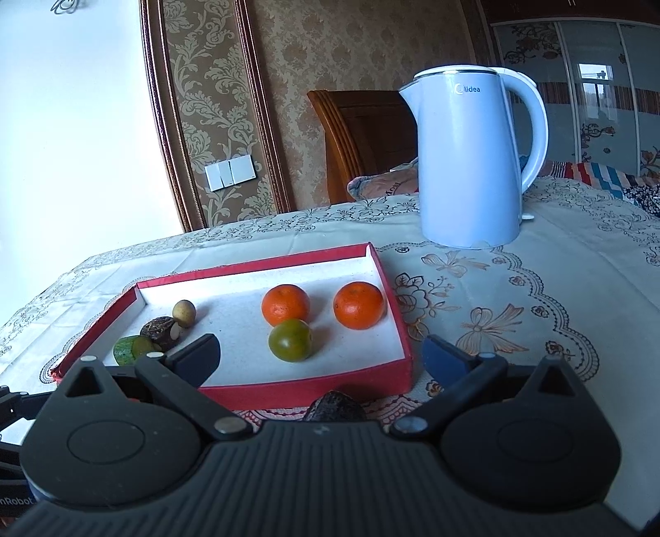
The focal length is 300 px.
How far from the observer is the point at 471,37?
191.4 centimetres

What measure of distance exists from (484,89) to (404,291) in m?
0.258

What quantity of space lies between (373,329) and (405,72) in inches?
69.95

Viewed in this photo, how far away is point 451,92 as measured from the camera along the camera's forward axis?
0.302 m

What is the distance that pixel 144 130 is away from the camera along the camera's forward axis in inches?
31.55

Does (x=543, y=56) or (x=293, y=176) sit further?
(x=543, y=56)

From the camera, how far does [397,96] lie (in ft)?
4.668

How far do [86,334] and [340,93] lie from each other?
130.2 centimetres

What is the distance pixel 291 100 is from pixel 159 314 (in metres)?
1.070

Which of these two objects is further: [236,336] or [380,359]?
[236,336]

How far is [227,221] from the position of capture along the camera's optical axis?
103.5 centimetres

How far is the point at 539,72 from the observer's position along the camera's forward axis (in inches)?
86.32

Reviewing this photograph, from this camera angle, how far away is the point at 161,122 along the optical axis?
31.64 inches

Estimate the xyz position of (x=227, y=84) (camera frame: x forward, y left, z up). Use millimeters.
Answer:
(912, 325, 618)

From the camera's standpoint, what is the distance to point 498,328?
21.5cm

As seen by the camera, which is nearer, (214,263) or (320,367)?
(320,367)

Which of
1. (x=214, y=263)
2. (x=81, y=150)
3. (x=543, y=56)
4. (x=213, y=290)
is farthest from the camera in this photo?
(x=543, y=56)

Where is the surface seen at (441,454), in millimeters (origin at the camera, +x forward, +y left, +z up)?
(47, -23, -37)

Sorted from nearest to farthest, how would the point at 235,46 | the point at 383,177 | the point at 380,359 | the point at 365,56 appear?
the point at 380,359 < the point at 235,46 < the point at 383,177 < the point at 365,56

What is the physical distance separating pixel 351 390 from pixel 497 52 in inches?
149.98

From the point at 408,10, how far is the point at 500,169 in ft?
6.301

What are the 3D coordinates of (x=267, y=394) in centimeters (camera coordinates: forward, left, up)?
(17.9, 3.3, -8.4)

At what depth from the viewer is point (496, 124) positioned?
0.992 feet
